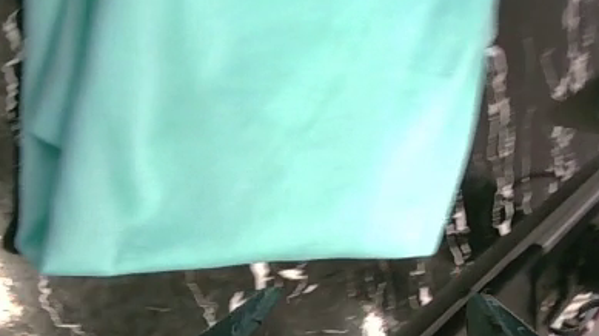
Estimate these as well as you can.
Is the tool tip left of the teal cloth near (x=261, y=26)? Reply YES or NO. NO
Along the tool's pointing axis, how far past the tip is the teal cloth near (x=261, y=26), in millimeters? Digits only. 118
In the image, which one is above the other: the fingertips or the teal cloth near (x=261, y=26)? the teal cloth near (x=261, y=26)
